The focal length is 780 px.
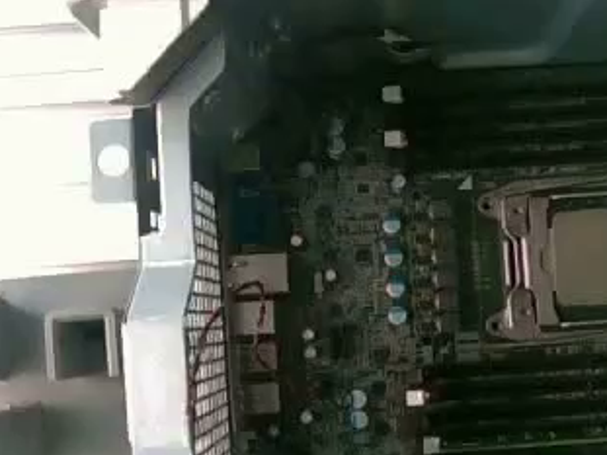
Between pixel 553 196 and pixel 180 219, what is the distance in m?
0.188

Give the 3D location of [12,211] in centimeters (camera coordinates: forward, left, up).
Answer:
(39.8, 13.9, 0.7)

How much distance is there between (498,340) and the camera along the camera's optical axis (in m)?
0.344

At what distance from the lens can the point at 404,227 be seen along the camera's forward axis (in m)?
0.355

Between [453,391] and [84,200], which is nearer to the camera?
[453,391]

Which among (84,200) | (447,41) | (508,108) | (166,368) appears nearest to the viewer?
(166,368)

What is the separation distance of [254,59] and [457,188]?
119mm

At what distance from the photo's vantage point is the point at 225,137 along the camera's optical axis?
0.305m

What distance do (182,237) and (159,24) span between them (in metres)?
0.059

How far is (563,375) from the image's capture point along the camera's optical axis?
0.338 metres

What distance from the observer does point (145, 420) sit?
8.19 inches

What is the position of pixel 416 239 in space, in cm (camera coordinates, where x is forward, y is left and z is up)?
(35.3, -5.2, -0.5)

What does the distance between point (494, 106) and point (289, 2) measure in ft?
0.410

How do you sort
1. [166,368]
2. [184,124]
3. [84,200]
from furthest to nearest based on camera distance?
[84,200]
[184,124]
[166,368]

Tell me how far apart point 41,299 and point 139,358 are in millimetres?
193

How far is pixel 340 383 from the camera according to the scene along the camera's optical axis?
35.1 cm

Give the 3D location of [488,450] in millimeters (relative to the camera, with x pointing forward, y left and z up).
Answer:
(339, -84, -101)

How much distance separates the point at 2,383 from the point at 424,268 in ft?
0.678

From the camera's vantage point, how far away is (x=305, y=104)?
1.207 feet

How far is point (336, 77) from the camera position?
36.6cm

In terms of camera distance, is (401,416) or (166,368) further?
(401,416)

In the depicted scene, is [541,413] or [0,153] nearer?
[541,413]

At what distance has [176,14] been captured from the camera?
0.222 meters
